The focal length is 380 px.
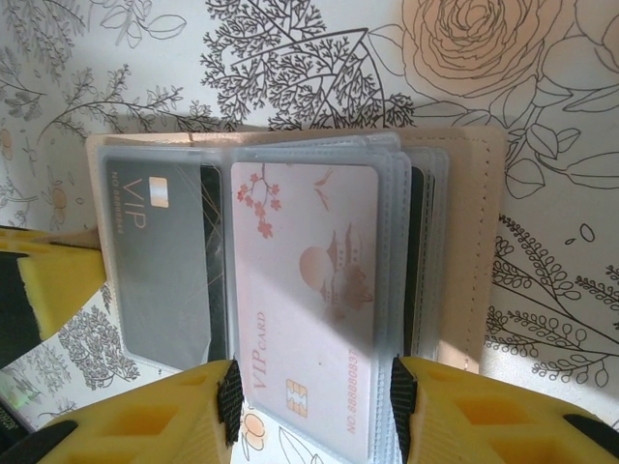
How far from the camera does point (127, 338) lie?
0.547 ft

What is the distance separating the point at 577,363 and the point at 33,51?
259mm

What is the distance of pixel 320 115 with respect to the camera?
4.62 inches

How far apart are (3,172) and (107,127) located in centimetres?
11.2

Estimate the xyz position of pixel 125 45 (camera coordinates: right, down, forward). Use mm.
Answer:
(-77, -77, 154)

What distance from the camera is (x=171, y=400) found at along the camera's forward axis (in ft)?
0.23

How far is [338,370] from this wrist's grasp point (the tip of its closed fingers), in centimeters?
1.8

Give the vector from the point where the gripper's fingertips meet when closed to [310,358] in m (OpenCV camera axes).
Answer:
(-0.002, 0.003, 0.021)

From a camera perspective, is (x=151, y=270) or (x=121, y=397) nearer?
(x=121, y=397)

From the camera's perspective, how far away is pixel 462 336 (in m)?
0.11

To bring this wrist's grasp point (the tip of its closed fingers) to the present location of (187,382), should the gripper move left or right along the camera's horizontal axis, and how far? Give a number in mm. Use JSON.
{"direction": "left", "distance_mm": 27}

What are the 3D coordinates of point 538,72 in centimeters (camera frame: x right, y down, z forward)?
(5.3, -3.7, 8.8)

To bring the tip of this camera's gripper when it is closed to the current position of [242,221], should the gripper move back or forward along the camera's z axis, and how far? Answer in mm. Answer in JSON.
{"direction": "forward", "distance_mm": 25}

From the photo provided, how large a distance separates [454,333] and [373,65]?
0.08 meters

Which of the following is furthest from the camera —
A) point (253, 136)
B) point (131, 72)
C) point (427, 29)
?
point (131, 72)

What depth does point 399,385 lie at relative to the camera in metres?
0.09

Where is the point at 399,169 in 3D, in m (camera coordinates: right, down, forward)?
(0.020, -0.014, 0.088)

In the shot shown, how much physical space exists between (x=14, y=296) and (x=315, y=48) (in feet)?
0.45

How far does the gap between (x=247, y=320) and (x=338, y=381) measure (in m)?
0.04

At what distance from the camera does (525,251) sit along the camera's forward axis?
0.10 m

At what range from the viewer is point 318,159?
0.321ft

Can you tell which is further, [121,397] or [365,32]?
[365,32]

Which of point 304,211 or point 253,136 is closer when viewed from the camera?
point 304,211

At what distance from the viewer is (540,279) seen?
0.316ft

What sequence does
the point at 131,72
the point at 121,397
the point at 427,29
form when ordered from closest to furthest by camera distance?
the point at 121,397, the point at 427,29, the point at 131,72

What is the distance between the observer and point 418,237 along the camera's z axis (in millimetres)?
100

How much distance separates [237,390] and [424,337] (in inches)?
2.13
